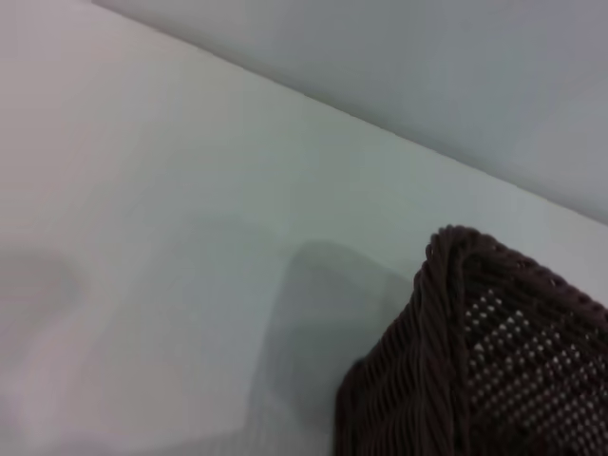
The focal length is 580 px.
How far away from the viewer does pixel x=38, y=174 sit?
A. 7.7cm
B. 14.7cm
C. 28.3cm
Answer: C. 28.3cm
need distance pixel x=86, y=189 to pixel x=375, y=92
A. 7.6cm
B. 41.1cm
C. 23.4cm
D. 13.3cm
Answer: C. 23.4cm
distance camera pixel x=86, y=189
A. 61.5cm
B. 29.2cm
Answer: B. 29.2cm
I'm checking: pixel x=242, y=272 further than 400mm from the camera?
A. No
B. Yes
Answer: A. No
